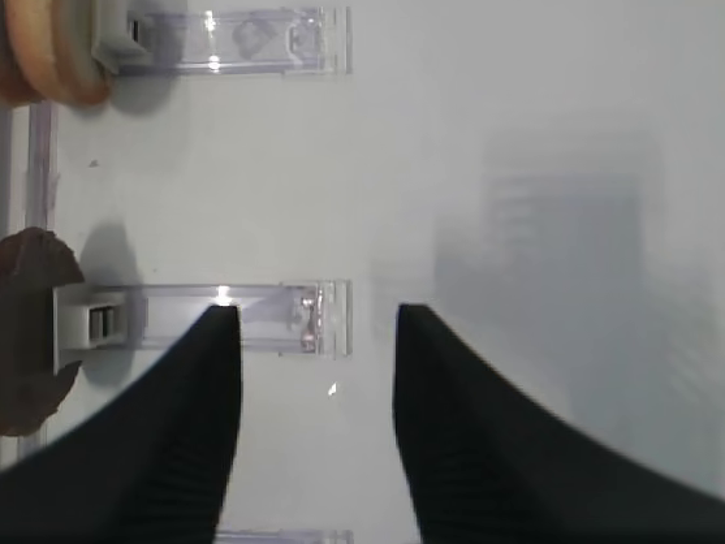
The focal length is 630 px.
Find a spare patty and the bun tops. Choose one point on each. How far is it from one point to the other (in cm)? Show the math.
Spare patty: at (9, 333), depth ≈ 26.9 cm
Bun tops: at (22, 8), depth ≈ 26.0 cm
Offset in the image plane ≈ 13.4 cm
Depth offset = 26.9 - 26.0 = 0.9 cm
Straight-line distance = √(offset in the image plane² + depth offset²) = √(13.4² + 0.9²) = 13.4 cm
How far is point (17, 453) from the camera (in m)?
0.352
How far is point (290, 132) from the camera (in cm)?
33.8
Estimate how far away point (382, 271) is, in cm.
33.0
